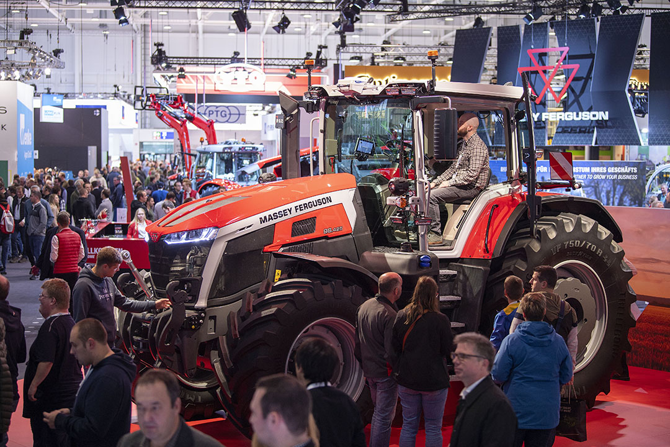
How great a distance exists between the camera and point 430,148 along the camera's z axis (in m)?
6.30

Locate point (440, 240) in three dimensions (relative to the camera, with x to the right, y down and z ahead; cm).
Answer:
(94, 15, 652)

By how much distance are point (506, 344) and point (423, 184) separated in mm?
1858

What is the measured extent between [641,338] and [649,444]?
110 inches

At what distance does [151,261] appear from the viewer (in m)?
5.97

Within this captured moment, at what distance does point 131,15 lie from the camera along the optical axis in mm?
33688

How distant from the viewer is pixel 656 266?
8430 millimetres

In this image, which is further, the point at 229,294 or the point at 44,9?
the point at 44,9

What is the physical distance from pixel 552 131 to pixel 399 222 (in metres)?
15.6

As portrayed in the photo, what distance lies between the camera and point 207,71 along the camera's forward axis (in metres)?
34.5

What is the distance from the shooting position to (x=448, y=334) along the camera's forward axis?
15.6ft

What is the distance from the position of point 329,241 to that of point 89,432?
9.37ft

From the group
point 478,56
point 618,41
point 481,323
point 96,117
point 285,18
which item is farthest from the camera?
point 96,117

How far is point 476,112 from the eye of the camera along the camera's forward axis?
22.0 feet

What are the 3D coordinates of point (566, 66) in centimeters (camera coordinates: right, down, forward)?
(446, -301, 1416)

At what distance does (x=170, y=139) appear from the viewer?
4272 centimetres

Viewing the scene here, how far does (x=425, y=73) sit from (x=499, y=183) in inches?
550

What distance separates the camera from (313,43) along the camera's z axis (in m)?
40.2

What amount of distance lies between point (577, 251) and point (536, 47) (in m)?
9.09

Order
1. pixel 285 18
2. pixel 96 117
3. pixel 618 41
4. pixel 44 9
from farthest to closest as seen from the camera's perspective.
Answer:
pixel 44 9, pixel 96 117, pixel 285 18, pixel 618 41

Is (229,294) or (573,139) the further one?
(573,139)

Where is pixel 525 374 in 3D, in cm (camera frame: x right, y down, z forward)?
(112, 89, 433)

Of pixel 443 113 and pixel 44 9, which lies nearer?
pixel 443 113
